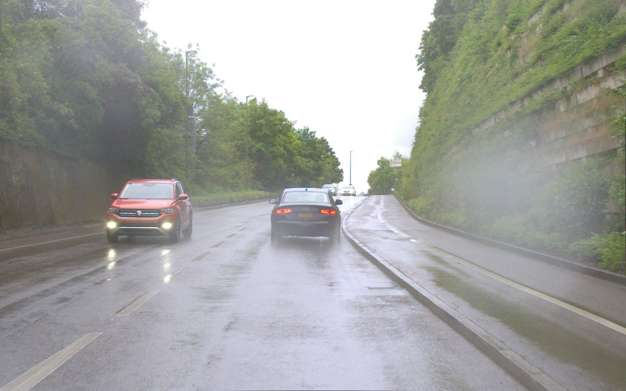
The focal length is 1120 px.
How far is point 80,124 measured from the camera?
33218 millimetres

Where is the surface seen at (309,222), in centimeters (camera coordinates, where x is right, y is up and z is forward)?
(-3, -73, 2695)

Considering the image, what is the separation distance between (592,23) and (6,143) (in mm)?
15066

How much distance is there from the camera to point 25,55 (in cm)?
2934

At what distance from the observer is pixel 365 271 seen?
19.8m

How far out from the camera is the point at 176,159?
5270cm

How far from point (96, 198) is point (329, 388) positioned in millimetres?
29318

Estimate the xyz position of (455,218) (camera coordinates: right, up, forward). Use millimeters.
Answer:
(4267, -798, 33046)

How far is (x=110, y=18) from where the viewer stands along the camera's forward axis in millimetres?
34695

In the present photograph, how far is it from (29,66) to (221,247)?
7.90m

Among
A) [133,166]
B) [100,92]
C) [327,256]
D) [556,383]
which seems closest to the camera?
[556,383]

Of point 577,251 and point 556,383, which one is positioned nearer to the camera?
point 556,383

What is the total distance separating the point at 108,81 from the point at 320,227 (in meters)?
10.8

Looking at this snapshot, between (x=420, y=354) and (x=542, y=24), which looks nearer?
(x=420, y=354)

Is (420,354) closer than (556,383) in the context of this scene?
No

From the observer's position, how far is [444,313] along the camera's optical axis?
12.8 metres

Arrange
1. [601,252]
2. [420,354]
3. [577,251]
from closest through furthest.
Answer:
1. [420,354]
2. [601,252]
3. [577,251]

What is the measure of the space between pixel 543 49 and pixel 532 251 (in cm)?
1115

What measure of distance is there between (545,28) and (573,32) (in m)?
5.23

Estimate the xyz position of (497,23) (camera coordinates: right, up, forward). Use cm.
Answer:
(877, 785, 5254)

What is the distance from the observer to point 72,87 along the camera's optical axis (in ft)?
114

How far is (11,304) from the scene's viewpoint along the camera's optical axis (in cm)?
1374

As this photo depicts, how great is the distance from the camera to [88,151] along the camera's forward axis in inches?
1466
